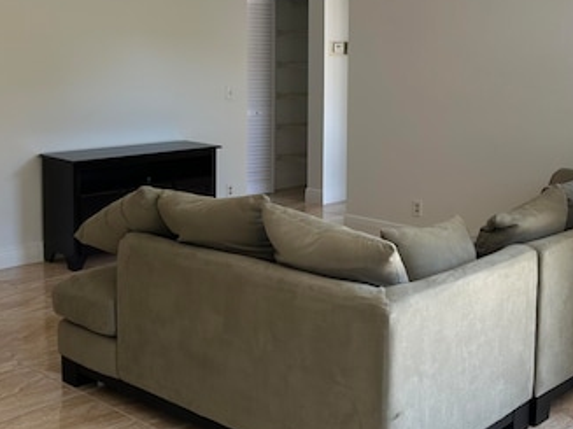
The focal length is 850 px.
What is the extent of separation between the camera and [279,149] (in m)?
8.91

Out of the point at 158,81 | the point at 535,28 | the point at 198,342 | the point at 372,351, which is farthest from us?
the point at 158,81

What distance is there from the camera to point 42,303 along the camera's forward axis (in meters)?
5.24

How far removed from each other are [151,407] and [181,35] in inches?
145

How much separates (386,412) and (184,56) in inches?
180

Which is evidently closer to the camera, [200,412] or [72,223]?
[200,412]

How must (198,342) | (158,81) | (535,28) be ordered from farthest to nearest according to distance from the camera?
1. (158,81)
2. (535,28)
3. (198,342)

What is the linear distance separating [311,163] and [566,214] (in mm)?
4888

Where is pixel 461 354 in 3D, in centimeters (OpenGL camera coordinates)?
(61, -49, -298)

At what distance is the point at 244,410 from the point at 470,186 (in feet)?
11.3

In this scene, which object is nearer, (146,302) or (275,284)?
(275,284)

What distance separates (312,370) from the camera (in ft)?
9.57

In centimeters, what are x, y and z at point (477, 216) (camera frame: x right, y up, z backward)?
(141, -2, -619)

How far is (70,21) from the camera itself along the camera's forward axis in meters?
6.04

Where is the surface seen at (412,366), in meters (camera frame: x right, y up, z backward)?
(0.41, -0.49, -2.78)

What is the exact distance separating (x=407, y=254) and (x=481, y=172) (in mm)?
3256

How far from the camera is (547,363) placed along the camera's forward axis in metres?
3.45

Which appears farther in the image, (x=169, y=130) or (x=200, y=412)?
(x=169, y=130)

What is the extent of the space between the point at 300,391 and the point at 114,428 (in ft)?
3.22

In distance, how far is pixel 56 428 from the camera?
3.60 metres

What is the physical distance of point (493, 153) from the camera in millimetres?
5985

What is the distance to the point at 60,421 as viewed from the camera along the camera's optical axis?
3668mm

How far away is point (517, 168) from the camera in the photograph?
5.86 meters
